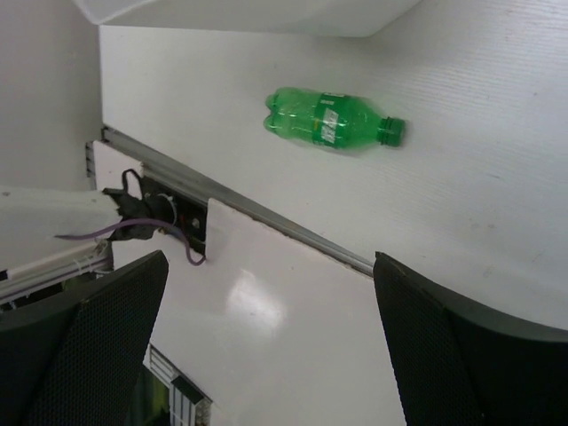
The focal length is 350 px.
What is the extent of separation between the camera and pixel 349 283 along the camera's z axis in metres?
0.484

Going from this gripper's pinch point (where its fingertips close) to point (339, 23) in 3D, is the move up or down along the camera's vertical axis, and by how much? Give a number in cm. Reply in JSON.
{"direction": "up", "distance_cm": 18.3}

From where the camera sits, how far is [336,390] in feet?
1.810

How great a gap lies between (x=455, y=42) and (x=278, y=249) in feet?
1.159

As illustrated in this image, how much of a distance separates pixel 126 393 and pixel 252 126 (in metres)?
0.450

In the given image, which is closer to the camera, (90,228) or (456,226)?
(456,226)

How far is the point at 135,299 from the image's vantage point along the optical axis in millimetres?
119

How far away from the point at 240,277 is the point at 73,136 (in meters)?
0.544

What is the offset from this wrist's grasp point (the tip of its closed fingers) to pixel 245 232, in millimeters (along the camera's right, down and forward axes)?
(-58, 6, 431)

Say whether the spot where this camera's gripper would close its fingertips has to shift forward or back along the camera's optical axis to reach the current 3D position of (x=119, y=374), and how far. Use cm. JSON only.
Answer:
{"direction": "back", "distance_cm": 4.2}

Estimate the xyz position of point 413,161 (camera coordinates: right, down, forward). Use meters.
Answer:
(0.146, -0.065, 0.393)

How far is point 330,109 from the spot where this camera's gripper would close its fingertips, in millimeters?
271

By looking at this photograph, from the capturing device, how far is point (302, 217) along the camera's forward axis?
50.8cm

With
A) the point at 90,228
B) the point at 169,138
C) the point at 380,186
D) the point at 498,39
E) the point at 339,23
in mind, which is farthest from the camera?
the point at 169,138

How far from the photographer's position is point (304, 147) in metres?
0.474

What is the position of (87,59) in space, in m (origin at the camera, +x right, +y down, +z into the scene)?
(-0.437, -0.352, 0.764)

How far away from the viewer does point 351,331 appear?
50.3 cm

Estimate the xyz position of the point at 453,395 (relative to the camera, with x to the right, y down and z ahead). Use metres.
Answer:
(0.039, 0.040, 0.078)

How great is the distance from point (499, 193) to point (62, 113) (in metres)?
0.852

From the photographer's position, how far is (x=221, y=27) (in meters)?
0.240

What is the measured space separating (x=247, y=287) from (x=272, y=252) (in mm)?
103

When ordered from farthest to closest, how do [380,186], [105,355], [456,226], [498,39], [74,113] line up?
[74,113] > [380,186] > [456,226] > [498,39] > [105,355]

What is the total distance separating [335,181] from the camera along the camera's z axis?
459 mm

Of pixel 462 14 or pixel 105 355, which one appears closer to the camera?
pixel 105 355

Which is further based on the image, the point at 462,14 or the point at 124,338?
the point at 462,14

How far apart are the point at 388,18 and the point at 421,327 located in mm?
349

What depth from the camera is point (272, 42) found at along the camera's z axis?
1.512 ft
